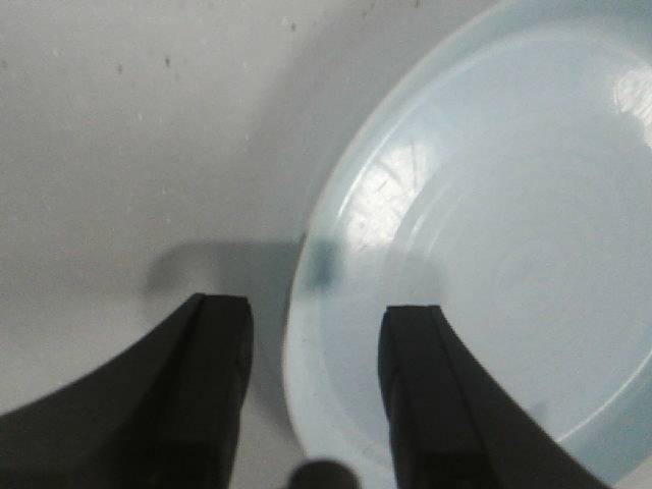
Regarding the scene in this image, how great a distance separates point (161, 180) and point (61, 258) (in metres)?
0.032

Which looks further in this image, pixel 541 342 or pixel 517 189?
pixel 541 342

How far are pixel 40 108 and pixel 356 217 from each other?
84 mm

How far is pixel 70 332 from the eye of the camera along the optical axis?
137mm

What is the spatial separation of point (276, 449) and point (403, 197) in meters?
0.096

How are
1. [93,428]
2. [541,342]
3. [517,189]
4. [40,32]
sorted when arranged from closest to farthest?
[93,428]
[40,32]
[517,189]
[541,342]

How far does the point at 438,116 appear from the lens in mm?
145

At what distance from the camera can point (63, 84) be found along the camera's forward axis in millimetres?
117

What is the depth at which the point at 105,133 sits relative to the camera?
0.123m

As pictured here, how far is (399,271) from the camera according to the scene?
6.17 inches

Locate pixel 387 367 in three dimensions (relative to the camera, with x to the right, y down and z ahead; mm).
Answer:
(12, 29, 101)

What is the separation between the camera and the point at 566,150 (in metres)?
0.164

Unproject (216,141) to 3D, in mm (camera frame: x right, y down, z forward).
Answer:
(-29, -21, 132)

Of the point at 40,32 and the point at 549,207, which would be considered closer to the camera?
the point at 40,32

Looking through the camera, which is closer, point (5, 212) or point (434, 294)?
point (5, 212)

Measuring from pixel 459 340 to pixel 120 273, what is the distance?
9.0 cm

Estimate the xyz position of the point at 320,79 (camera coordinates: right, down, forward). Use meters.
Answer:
(-0.002, -0.038, 0.134)

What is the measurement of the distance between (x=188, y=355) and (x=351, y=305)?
70mm

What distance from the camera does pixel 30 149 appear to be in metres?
0.119

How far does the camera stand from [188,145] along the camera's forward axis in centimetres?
13.0

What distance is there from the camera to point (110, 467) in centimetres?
6.4

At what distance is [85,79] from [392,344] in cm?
9.2

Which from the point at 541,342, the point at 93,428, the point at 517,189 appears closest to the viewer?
the point at 93,428
